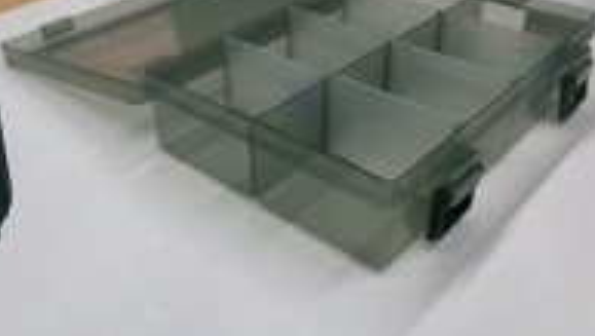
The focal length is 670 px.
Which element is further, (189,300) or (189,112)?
(189,112)

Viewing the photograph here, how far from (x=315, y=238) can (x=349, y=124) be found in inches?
2.11

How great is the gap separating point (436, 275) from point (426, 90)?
0.100 m

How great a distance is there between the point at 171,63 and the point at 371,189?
0.404 feet

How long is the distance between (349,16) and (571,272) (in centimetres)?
19.6

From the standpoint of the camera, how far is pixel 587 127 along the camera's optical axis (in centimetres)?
33.3

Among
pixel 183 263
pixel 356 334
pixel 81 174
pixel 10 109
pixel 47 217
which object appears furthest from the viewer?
pixel 10 109

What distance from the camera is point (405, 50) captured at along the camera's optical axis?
1.027 feet

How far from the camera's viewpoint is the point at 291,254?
258 millimetres

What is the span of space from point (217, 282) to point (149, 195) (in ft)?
0.200

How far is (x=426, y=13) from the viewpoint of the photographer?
352 mm

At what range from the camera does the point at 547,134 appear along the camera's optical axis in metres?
0.328

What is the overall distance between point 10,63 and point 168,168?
0.141 meters

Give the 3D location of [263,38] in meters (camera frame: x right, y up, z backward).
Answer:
(-0.018, 0.068, -0.343)

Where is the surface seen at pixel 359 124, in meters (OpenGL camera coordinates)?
(0.026, 0.019, -0.285)

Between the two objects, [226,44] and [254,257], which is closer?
[254,257]

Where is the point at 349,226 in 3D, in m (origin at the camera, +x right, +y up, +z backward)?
(0.019, -0.021, -0.251)

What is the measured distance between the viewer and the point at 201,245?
26.2 centimetres

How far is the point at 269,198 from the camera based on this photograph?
0.275 m

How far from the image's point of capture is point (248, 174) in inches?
10.94

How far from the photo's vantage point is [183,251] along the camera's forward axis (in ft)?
0.848

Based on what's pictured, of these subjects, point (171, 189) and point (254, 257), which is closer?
point (254, 257)

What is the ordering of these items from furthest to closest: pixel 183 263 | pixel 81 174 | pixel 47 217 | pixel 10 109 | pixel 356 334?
1. pixel 10 109
2. pixel 81 174
3. pixel 47 217
4. pixel 183 263
5. pixel 356 334
